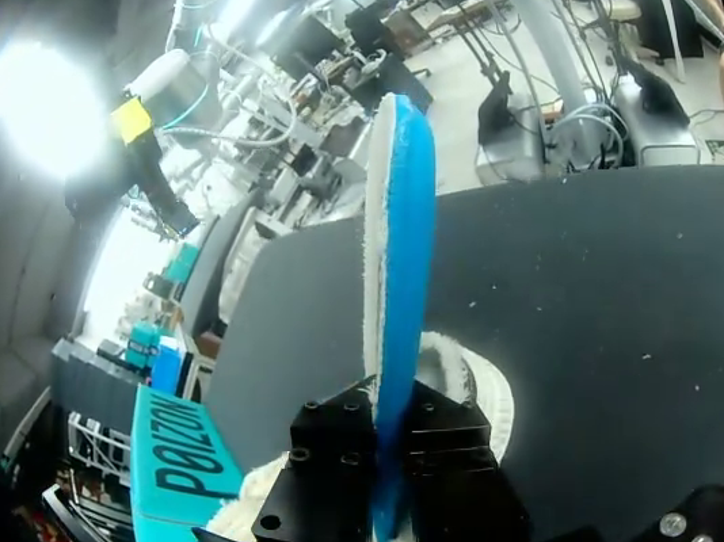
1. Looking at this photo, what's the depth of the insole located at (393,255)?
a: 14.9 centimeters
b: 3.8 centimeters
c: 29.6 centimeters
d: 7.5 centimeters
d
2. Pixel (392,378) further away than pixel (311,86)?
a: No
b: Yes
a
3. Where along the depth axis is pixel (213,431), counting from the camera?
a: 85.8 centimeters
b: 186.5 centimeters
c: 39.5 centimeters
c
4. What depth would a depth sensor at the camera report for pixel (589,441)?
a: 4.4 centimeters
b: 9.0 centimeters
b
5. Pixel (503,159) or pixel (178,436): which one is nearer the camera?
a: pixel (178,436)
b: pixel (503,159)
a
6. dist pixel (589,441) to the insole located at (393,255)?
a: 6.6 centimeters
b: 13.8 centimeters
b
7. Tell me how far into the scene pixel (533,308) sits, measured from the camera.
a: 15.1 centimeters
b: 3.2 centimeters
c: 1.5 centimeters
d: 7.0 centimeters
a
8. Let me check the distance from pixel (392,378) to pixel (213,431).
a: 48.4 centimeters
b: 100.3 centimeters
a
